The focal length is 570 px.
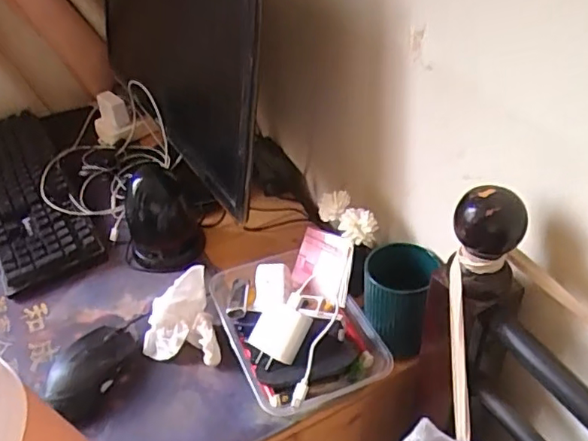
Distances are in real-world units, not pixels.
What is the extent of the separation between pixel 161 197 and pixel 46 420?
48.5 cm

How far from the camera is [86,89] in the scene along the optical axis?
3.334ft

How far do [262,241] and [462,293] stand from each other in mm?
380

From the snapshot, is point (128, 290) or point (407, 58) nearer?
point (407, 58)

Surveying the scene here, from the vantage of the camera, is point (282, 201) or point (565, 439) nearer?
point (565, 439)

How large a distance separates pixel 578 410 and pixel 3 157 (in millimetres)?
862

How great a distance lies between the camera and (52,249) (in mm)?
739

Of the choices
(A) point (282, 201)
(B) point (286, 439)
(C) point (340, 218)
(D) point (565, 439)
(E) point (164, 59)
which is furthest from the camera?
(E) point (164, 59)

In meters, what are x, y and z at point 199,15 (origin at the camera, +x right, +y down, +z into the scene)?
(-0.120, -0.261, 0.726)

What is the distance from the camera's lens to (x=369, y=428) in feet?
2.092

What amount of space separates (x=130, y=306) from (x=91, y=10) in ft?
1.739

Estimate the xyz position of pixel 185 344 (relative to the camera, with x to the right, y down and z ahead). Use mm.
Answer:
(-122, 139, 642)

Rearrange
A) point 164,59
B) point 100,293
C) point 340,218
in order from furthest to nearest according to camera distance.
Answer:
1. point 164,59
2. point 100,293
3. point 340,218

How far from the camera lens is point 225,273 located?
67.4 centimetres

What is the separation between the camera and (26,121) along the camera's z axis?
989mm

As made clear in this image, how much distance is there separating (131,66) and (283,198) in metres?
0.386

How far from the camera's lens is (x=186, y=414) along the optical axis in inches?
23.30

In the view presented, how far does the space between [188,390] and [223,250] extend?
0.220 metres

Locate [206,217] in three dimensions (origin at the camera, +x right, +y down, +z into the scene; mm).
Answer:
(-120, -5, 784)

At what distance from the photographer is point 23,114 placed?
1005 mm

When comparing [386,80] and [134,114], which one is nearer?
[386,80]

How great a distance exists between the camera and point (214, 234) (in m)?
0.800

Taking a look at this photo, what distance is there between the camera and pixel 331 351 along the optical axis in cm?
55.8
